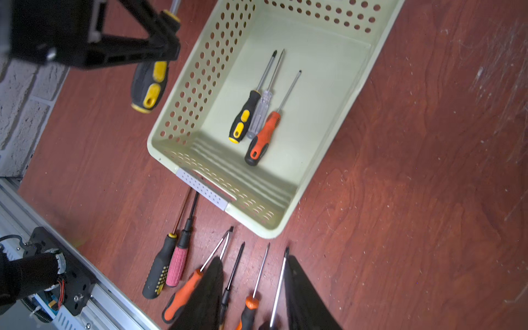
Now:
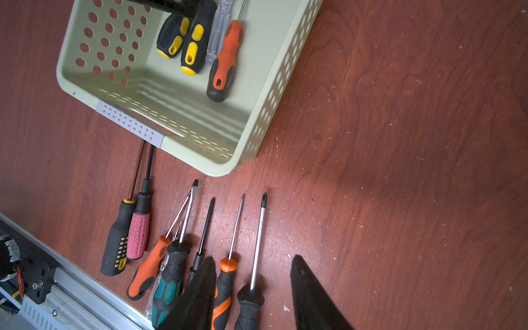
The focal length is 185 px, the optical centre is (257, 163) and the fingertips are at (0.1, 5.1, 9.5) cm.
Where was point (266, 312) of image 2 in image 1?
out of view
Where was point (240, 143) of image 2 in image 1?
[287, 213]
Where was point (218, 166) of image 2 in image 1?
[268, 231]
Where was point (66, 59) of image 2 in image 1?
[155, 133]
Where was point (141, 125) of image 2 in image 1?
[211, 191]
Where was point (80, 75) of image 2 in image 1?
[160, 141]
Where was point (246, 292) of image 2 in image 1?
[266, 328]
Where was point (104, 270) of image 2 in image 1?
[145, 293]
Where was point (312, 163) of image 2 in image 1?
[326, 227]
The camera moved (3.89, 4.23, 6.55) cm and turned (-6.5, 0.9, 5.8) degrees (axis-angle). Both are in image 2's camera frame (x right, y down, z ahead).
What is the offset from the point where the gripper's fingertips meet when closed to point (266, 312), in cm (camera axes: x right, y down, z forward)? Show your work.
Same point in image 1: out of view, so can't triangulate
Depth by eye ≈ 21.3 cm
Right of the camera ≈ 1.1 cm
Down from the camera ≈ 16.1 cm
Offset = (right, down, depth) − fingertips = (1.1, 16.1, 21.3) − (0.1, 5.1, 9.5) = (1.0, 11.0, 11.8) cm
Between the fingers? no
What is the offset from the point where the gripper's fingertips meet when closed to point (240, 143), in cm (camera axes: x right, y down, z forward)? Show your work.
Same point in image 1: (287, 213)
Lens distortion: small, but non-square pixels can throw off triangulation
Depth by eye ≈ 12.8 cm
Right of the camera ≈ -1.1 cm
Down from the camera ≈ -1.2 cm
Offset = (right, down, depth) − fingertips = (-1.1, -1.2, 12.8) − (0.1, 5.1, 9.5) = (-1.2, -6.3, 3.3) cm
Between the fingers? no
